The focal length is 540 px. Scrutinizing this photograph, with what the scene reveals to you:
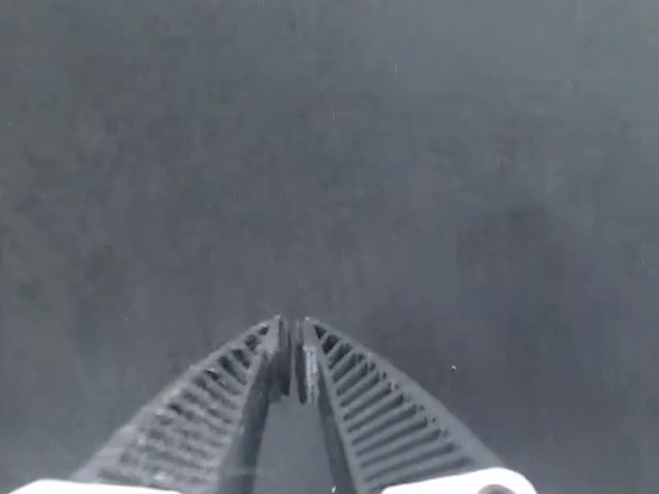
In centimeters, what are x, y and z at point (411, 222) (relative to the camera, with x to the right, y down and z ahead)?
(3.4, -1.0, 22.3)

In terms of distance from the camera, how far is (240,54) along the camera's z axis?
242mm

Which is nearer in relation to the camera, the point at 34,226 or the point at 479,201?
the point at 34,226

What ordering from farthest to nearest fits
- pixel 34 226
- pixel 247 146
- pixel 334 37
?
pixel 334 37
pixel 247 146
pixel 34 226

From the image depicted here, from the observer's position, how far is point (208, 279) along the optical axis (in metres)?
0.198

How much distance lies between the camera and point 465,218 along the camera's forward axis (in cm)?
22.8

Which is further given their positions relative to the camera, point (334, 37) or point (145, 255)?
point (334, 37)

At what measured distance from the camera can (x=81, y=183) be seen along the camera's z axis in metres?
0.205

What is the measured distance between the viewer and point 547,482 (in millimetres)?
191

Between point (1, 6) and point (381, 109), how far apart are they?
170 millimetres

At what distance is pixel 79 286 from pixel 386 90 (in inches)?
6.07

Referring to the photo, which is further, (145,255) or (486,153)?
(486,153)

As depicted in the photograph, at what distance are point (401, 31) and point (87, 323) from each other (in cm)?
19.3

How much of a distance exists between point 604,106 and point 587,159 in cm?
3.7

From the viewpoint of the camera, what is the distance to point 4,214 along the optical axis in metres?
0.195

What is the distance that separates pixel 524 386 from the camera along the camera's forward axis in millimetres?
204

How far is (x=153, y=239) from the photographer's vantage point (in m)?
0.201

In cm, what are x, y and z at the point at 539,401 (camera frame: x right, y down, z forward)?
(7.7, 5.7, 20.2)

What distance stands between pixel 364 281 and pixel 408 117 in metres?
0.083

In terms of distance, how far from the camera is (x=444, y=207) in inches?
9.00

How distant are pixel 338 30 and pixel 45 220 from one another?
155mm

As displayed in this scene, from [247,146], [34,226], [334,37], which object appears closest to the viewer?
[34,226]

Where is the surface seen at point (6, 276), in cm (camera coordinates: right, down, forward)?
(-11.1, 1.0, 18.7)
